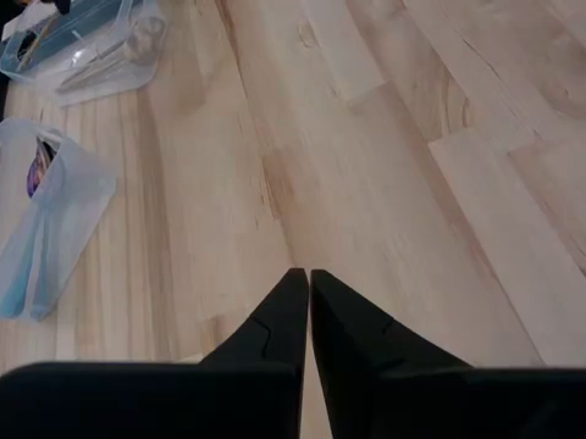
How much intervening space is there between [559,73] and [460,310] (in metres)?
0.208

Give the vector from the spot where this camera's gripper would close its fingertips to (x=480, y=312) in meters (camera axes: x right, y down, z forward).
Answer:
(0.121, 0.043, 0.161)

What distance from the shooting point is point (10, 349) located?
0.397m

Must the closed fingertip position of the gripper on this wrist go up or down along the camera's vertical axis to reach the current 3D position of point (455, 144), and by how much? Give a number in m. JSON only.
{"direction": "up", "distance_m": 0.081}

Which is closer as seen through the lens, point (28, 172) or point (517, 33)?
point (517, 33)

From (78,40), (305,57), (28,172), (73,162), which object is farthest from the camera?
(78,40)

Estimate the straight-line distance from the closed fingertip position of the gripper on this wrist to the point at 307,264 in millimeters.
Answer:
218

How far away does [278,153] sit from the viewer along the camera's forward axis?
1.257 ft

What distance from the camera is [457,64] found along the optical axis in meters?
0.358

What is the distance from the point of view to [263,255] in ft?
1.126

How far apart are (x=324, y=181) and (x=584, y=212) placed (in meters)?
0.191

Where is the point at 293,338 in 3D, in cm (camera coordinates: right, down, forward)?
(0.0, 2.0, 6.7)

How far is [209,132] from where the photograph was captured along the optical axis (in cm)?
42.7

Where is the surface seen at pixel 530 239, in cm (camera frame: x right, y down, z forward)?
(16.4, 1.4, 27.9)

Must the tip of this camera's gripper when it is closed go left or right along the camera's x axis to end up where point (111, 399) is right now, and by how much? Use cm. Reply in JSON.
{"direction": "left", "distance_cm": 2.1}

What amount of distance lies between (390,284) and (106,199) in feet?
1.060

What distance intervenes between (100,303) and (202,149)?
187mm

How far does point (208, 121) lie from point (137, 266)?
0.571ft

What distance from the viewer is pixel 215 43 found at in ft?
1.598

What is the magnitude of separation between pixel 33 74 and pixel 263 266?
1.801 ft

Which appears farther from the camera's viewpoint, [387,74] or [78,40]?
[78,40]

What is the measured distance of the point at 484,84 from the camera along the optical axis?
0.340 m

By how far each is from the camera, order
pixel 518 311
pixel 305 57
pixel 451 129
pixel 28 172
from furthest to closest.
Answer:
pixel 28 172 → pixel 305 57 → pixel 451 129 → pixel 518 311

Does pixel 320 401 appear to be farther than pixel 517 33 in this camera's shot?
No

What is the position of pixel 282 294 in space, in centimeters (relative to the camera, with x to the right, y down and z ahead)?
(-0.2, 1.7, 8.7)

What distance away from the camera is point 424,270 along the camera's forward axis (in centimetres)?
29.4

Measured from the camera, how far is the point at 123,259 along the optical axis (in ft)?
1.295
